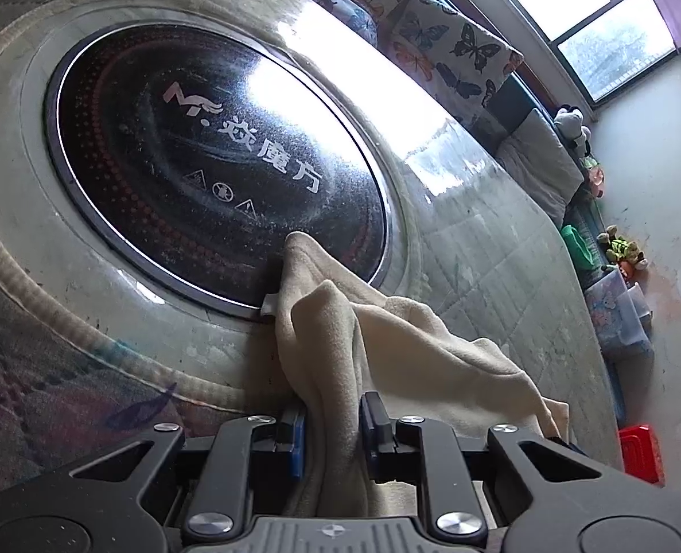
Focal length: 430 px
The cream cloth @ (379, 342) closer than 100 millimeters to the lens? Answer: no
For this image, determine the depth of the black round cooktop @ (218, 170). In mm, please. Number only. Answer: 212
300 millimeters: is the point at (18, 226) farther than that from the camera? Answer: no
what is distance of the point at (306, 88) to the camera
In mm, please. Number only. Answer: 322
